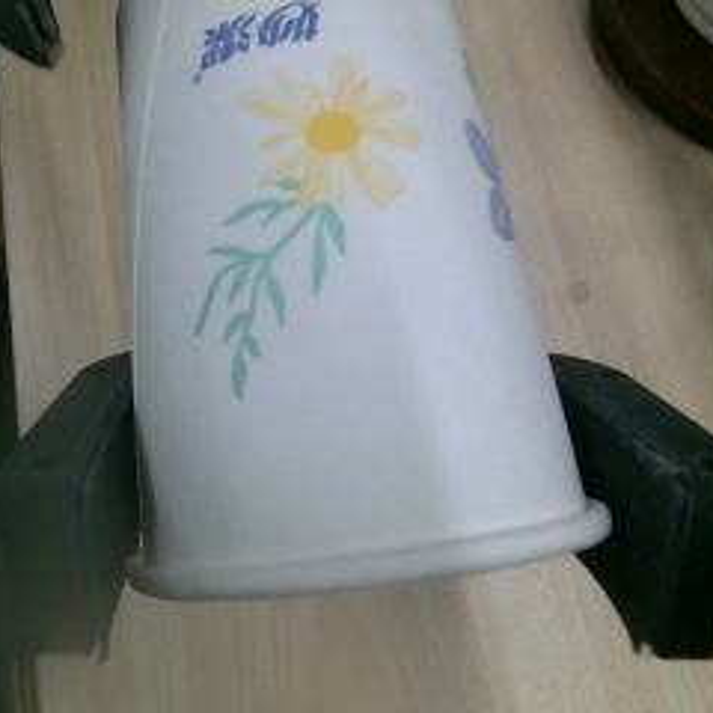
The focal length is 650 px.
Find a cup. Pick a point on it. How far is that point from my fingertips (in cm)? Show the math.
Where the fingertips would meet: pixel (337, 405), depth ~ 11.2 cm
Cup: pixel (343, 298), depth ~ 5.8 cm
Forward = object depth - fingertip depth = 5.8 - 11.2 = -5.4 cm
Right of the fingertips ~ -0.4 cm
Down from the fingertips ~ -1.4 cm
Distance = sqrt(forward**2 + right**2 + down**2) = sqrt((-5.4)**2 + (-0.4)**2 + (-1.4)**2) = 5.6 cm
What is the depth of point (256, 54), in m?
0.07
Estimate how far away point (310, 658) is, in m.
0.15
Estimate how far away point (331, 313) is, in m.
0.06
